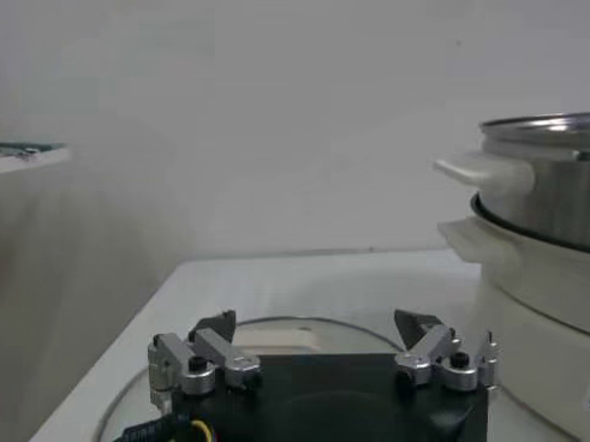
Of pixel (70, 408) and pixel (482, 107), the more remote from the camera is pixel (482, 107).
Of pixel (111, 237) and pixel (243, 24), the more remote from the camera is pixel (111, 237).
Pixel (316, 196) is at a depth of sixty-six centimetres.
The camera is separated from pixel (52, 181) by sixty-eight centimetres.
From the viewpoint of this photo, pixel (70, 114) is sixty-four centimetres away.
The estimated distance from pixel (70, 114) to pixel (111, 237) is twenty-one centimetres.
